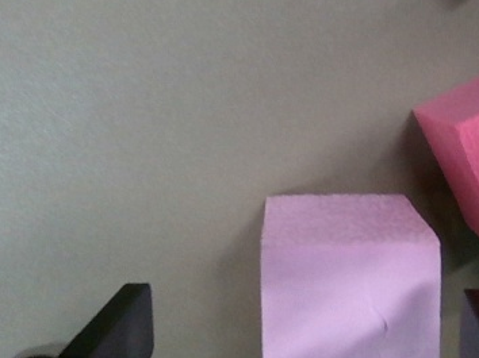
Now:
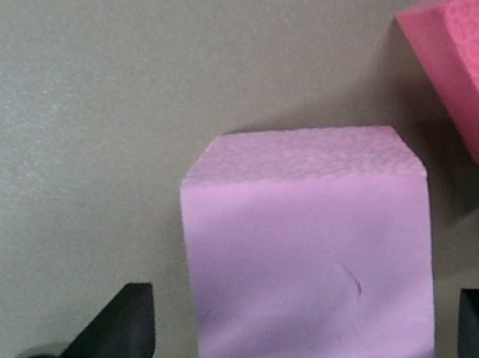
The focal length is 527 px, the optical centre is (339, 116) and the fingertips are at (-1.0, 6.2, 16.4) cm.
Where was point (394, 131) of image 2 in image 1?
[408, 201]
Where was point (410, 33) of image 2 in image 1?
[425, 126]
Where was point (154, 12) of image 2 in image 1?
[223, 94]
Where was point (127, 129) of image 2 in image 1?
[196, 186]
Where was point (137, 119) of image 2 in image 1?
[203, 179]
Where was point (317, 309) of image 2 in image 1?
[354, 341]
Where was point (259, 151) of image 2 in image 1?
[308, 215]
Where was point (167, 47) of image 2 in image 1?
[231, 124]
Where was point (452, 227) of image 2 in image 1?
[451, 276]
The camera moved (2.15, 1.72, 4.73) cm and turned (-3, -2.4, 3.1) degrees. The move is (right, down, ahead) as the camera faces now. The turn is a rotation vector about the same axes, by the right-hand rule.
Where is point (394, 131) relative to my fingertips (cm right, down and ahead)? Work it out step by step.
In image 1: (408, 201)
Lens distortion: small
Without the rotation = (408, 201) rotated by (3, 2.4, -3.1) degrees = (434, 169)
Shift in x = 434 − 394 = 40 px
Pixels from centre = 434 − 339 = 95 px
Depth = (focal length × move right − pixels from centre × move ahead) ÷ shift = (527 × 2.15 − 95 × 4.73) ÷ 40 = (1133.05 − 449.35) ÷ 40 = 683.7 ÷ 40 = 17.1 cm
Right of the camera = (x − centre x) × depth ÷ focal length = (394 − 339) × 17.1 ÷ 527 = 1.8 cm
Down from the camera = (y − centre y) × depth ÷ focal length = (131 − 116) × 17.1 ÷ 527 = 0.5 cm
From the fingertips = (right, down, depth) − fingertips = (1.8, 0.5, 17.1) − (-1.0, 6.2, 16.4) = (2.8, -5.7, 0.7) cm
Would closing now pinch that exact spot? no
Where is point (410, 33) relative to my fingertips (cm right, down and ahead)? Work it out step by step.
In image 1: (425, 126)
Lens distortion: small
Without the rotation = (425, 126) rotated by (3, 2.4, -3.1) degrees = (448, 93)
Shift in y = 93 − 33 = 60 px
Pixels from centre = 93 − 116 = -23 px
Depth = (focal length × move down − pixels from centre × move ahead) ÷ shift = (527 × 1.72 − (-23) × 4.73) ÷ 60 = (906.44 − (-108.79)) ÷ 60 = 1015.23 ÷ 60 = 16.9 cm
Right of the camera = (x − centre x) × depth ÷ focal length = (410 − 339) × 16.9 ÷ 527 = 2.3 cm
Down from the camera = (y − centre y) × depth ÷ focal length = (33 − 116) × 16.9 ÷ 527 = -2.7 cm
From the fingertips = (right, down, depth) − fingertips = (2.3, -2.7, 16.9) − (-1.0, 6.2, 16.4) = (3.3, -8.9, 0.5) cm
Would closing now pinch that exact spot? no
